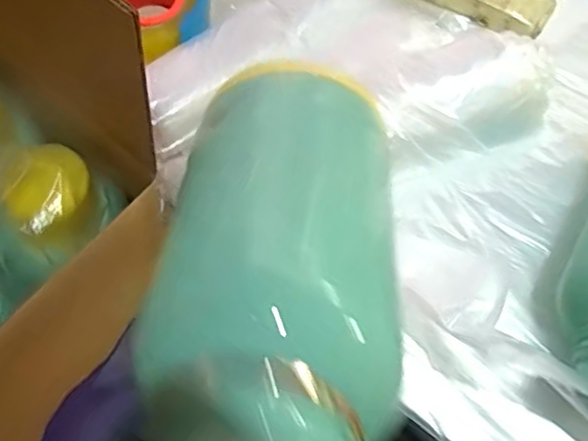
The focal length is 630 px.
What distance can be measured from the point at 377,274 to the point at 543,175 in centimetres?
31.5

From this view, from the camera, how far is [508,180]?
1.895ft

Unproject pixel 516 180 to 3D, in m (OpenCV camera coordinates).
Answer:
(0.192, -0.038, 0.579)

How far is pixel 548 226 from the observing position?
0.561 metres

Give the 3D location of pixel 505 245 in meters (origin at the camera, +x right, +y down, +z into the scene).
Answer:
(0.170, 0.017, 0.548)

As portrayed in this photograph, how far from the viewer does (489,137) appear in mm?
582

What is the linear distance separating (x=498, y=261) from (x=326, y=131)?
0.214 meters

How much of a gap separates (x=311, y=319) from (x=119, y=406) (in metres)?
0.120

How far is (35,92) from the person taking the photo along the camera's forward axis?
0.817 m

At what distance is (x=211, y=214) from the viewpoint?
333 mm

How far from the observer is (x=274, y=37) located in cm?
59.5

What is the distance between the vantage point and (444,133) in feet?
1.838

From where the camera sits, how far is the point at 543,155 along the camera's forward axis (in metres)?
0.591

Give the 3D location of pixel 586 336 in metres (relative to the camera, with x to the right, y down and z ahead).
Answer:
(0.197, 0.076, 0.473)

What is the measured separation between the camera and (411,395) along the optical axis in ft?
1.692
